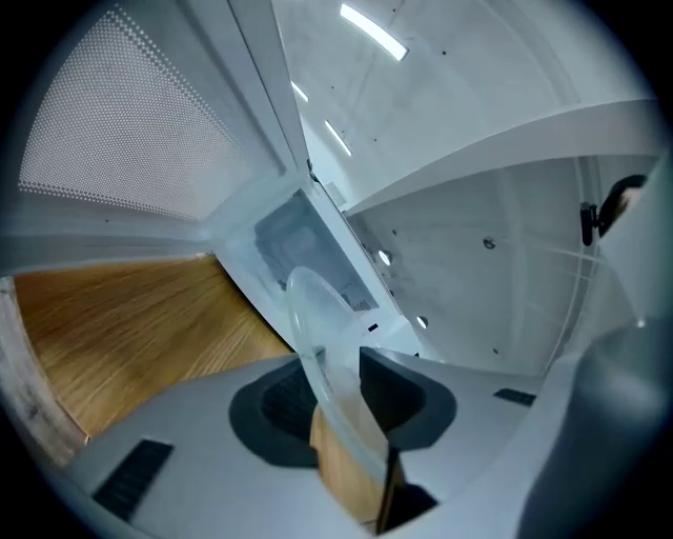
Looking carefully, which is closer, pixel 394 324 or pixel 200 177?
pixel 200 177

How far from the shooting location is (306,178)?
23.9cm

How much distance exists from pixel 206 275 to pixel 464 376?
34.1cm

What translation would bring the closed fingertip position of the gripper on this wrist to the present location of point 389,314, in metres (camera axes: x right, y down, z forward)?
(0.101, 0.038, 0.206)

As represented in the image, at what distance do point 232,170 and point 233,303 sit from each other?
22.4cm

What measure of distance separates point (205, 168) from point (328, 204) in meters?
0.183

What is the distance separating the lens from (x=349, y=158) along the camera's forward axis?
3.760 m

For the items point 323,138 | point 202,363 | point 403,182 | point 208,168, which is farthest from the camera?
point 323,138

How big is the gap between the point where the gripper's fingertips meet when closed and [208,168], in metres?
0.210

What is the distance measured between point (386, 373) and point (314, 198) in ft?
0.849

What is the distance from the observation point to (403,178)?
5.313 feet

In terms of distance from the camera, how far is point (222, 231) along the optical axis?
0.220 metres

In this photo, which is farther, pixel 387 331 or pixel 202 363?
pixel 387 331

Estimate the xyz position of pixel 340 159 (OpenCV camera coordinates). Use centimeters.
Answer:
(8.3, -318.4, 402.0)

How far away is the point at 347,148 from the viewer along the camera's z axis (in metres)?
3.546

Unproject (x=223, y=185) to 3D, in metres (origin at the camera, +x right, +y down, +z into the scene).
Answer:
(-0.135, -0.101, 0.152)

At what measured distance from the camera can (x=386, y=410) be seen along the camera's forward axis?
7.6cm

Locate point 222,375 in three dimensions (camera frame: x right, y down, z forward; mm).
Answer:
(-58, 53, 61)

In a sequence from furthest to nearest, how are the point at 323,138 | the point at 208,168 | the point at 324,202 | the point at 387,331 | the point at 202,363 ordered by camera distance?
the point at 323,138 > the point at 387,331 > the point at 324,202 > the point at 202,363 > the point at 208,168

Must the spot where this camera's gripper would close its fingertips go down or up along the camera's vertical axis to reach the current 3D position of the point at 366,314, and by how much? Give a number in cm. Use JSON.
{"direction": "down", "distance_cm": 3.8}

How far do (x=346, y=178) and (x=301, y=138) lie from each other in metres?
5.021

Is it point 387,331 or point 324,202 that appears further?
point 387,331

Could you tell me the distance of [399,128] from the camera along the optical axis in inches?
79.79

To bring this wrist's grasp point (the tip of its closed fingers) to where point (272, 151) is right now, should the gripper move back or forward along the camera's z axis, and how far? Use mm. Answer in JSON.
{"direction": "forward", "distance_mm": 37}

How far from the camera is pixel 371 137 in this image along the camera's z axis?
2654 mm

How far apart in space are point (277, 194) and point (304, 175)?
53 mm

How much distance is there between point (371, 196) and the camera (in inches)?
106.22
